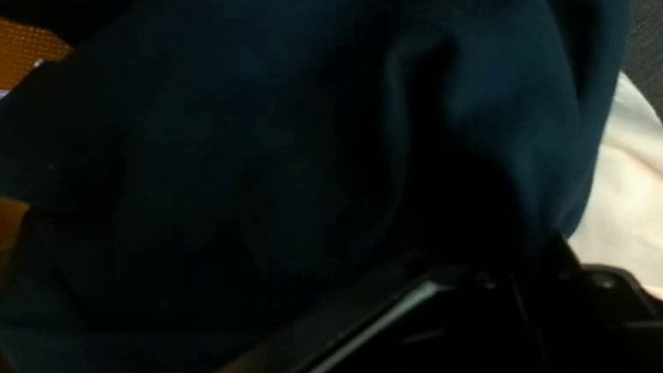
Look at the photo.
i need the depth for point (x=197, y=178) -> 0.160 meters.
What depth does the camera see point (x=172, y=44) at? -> 0.159 meters.
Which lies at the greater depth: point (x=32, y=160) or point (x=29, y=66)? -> Point (x=29, y=66).
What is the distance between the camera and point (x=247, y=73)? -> 0.158 meters.
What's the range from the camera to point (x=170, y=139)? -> 0.160 meters.
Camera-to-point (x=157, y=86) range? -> 0.160 meters.
